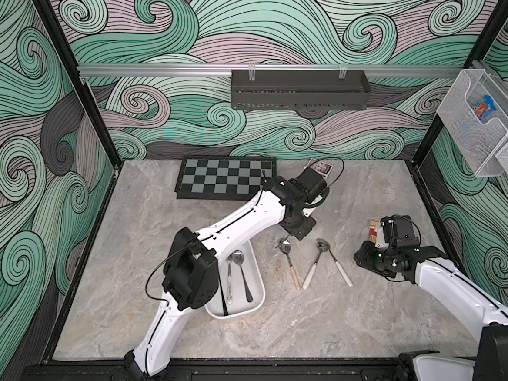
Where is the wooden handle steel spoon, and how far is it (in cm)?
(285, 245), 97.3 cm
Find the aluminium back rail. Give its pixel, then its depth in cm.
(271, 68), 95.3 cm
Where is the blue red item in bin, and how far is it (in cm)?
(483, 109), 84.8 cm
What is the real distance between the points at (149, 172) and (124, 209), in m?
0.176
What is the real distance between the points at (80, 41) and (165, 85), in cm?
26.2
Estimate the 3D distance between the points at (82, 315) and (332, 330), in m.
0.675
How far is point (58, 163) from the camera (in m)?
0.916
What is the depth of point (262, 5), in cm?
84.8
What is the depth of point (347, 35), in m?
0.910
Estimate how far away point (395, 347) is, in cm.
80.7
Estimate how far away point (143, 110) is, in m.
1.107
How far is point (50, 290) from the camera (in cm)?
88.1
